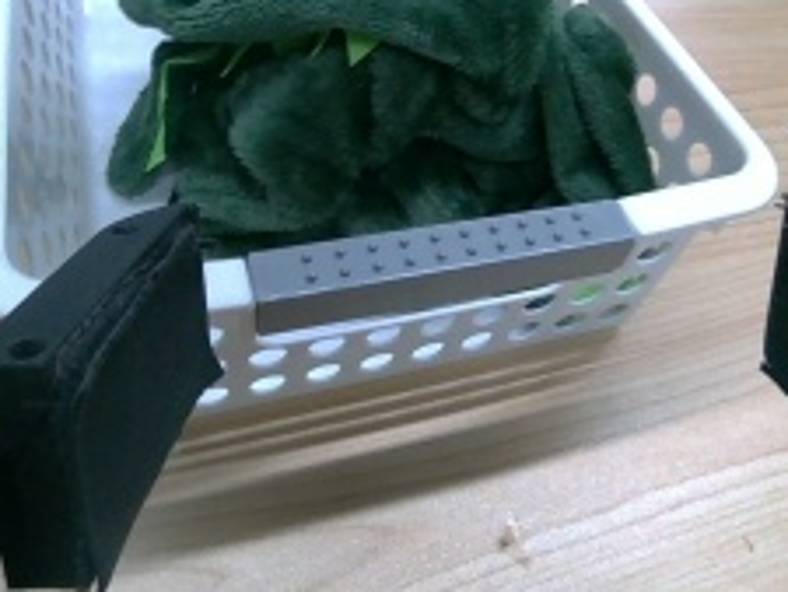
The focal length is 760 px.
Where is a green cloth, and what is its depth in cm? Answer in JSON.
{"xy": [379, 92], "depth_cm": 19.2}
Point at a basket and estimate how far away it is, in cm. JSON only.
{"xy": [341, 313], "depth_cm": 14.7}
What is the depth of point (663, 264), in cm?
20.3
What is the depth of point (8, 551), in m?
0.07
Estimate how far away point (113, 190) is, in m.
0.24
